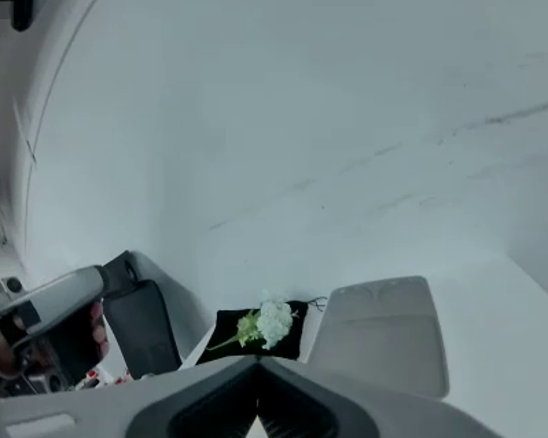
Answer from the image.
Prompt: Which is nearest the camera out of the lid @ (383, 334) and the point at (438, 165)?
Response: lid @ (383, 334)

Prompt: Which object, the point at (205, 231) or the point at (76, 191), has more distance to the camera?
Response: point at (76, 191)

Prompt: Straight-line distance, the lid @ (383, 334) to the point at (205, 231), in centimeters? Digits only.
Response: 53.1

Prompt: what's the real distance the point at (319, 291) to the point at (438, 165)
Measure in centimeters. Digits only.
Response: 41.0

